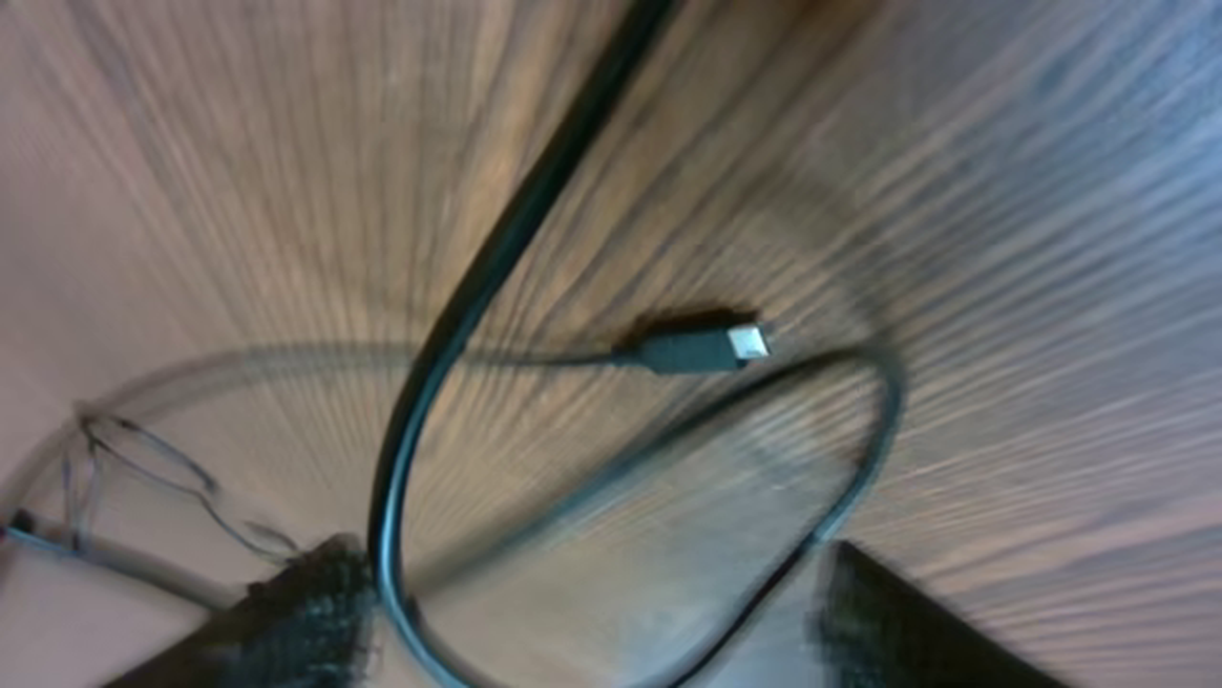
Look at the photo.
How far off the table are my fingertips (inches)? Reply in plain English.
I'd estimate 2.5 inches.
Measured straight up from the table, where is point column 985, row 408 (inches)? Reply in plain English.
Its height is 0.0 inches.
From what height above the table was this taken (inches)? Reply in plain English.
The camera is at 3.6 inches.
